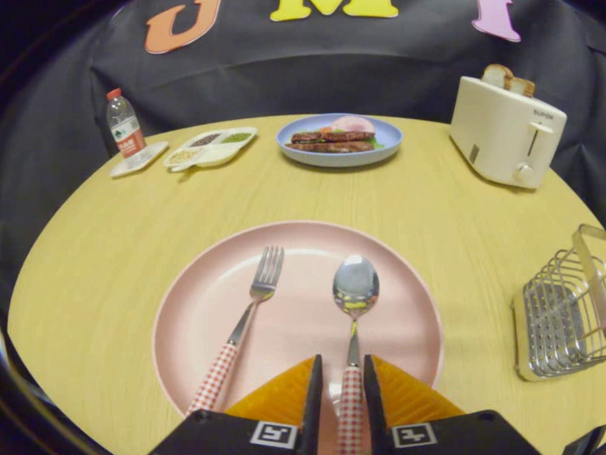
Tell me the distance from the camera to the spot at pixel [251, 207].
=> Somewhere near 29.0 cm.
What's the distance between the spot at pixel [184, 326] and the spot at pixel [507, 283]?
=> Around 28.4 cm.
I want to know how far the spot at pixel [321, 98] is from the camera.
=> Somewhere near 60.3 cm.
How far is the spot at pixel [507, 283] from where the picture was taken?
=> Estimated at 17.3 cm.
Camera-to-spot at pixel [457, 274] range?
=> About 19.1 cm.
